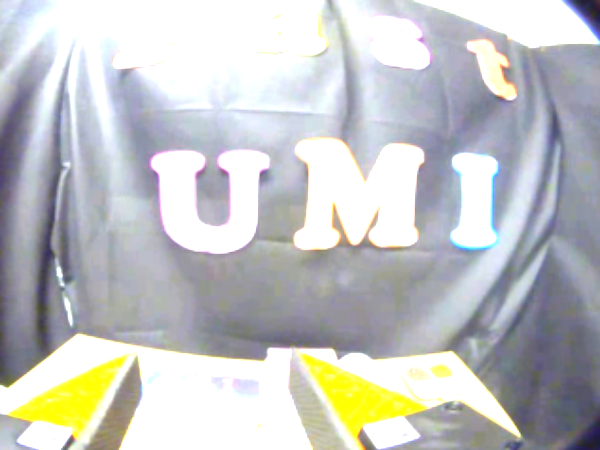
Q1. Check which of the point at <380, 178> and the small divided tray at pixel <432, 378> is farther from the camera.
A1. the point at <380, 178>

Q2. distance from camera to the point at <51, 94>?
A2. 62.7 centimeters

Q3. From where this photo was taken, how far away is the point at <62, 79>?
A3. 65.2 centimeters

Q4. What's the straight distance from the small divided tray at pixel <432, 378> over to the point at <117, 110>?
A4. 119.1 centimeters

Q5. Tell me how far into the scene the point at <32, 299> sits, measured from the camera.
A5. 60.2 centimeters

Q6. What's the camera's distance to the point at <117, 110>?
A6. 72.3 centimeters

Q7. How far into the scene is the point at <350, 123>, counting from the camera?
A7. 79.7 centimeters

